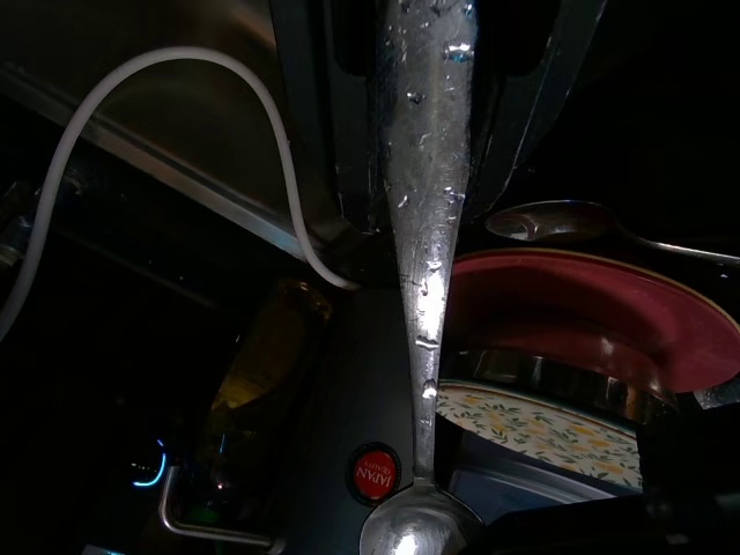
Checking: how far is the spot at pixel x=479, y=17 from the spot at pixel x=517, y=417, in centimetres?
About 33 centimeters.
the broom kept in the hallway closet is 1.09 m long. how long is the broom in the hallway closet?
the broom is 1.09 m long.
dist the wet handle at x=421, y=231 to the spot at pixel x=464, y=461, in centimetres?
Just about 50 centimeters.
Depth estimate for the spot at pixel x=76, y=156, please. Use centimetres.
Somewhere near 44 centimeters.
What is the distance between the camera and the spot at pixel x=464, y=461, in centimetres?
The depth is 53 centimeters.
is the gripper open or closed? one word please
closed
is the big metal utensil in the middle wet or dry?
wet, with droplets on it
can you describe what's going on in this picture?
a shiny metal spoon or ladle runs down the middle of a dark scene, with dark gripper jaws around its handle at the top. on the right there's a red dish, another spoon and something with a leafy yellow and green pattern. on the left a pale cable or hose curves past a metal surface, with a yellowish bottle-like object below it.
